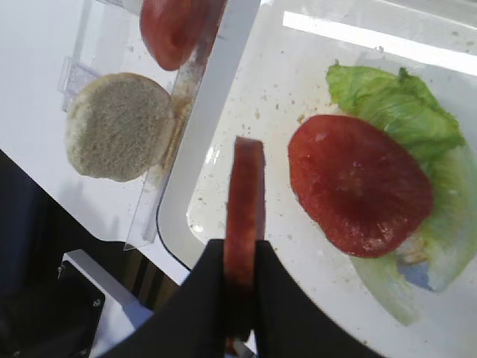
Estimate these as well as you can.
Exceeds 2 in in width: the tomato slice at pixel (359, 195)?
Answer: Yes.
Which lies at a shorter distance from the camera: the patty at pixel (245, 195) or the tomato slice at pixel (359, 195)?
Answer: The patty.
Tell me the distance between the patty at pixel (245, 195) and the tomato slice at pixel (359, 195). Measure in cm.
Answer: ~10 cm.
